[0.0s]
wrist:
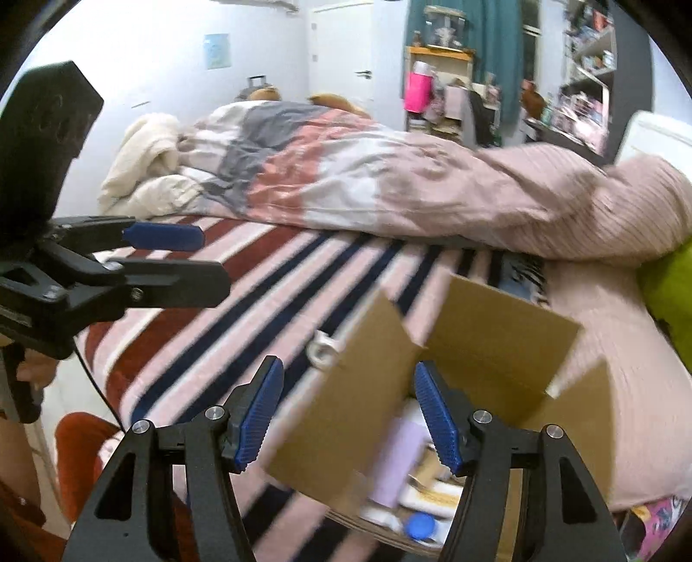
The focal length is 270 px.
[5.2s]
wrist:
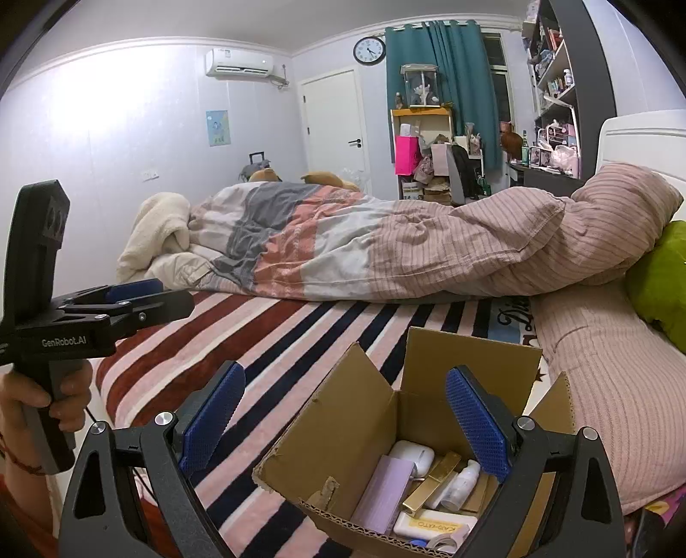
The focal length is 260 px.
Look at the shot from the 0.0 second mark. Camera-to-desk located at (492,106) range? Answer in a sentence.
Its depth is about 163.9 centimeters.

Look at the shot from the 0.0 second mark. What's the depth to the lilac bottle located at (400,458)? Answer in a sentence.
It's about 20.5 centimeters away.

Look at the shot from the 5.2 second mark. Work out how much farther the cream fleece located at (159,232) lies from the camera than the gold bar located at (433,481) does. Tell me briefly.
About 47.5 centimeters.

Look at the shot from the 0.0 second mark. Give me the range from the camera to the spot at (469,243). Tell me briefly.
50.1 centimeters.

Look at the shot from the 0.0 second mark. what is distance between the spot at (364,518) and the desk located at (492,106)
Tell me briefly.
Close to 269.4 centimeters.

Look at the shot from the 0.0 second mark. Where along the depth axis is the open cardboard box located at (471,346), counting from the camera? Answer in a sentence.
It's 19.8 centimeters away.

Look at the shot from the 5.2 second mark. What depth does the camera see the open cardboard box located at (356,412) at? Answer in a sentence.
The open cardboard box located at (356,412) sits about 20.3 centimeters away.

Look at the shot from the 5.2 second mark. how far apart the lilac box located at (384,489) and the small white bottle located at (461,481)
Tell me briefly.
Approximately 8.3 centimeters.

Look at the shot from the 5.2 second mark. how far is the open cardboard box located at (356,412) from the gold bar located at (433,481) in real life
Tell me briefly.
12.5 centimeters

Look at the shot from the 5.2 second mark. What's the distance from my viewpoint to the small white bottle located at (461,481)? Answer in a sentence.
I'd estimate 20.3 centimeters.

